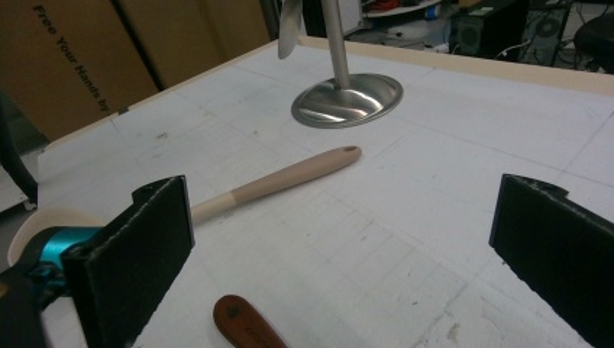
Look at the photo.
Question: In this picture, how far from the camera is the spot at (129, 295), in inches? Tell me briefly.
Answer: Along the camera's viewing axis, the spot at (129, 295) is 2.6 inches out.

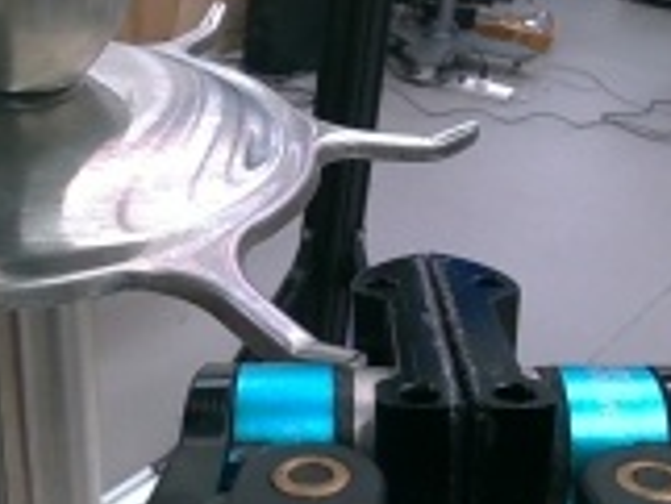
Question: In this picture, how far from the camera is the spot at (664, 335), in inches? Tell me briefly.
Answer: Along the camera's viewing axis, the spot at (664, 335) is 81.7 inches out.

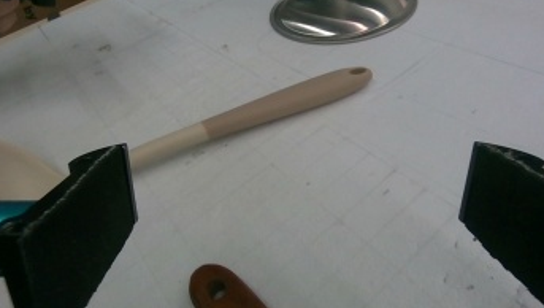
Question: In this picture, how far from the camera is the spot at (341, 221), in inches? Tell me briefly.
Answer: Along the camera's viewing axis, the spot at (341, 221) is 7.4 inches out.

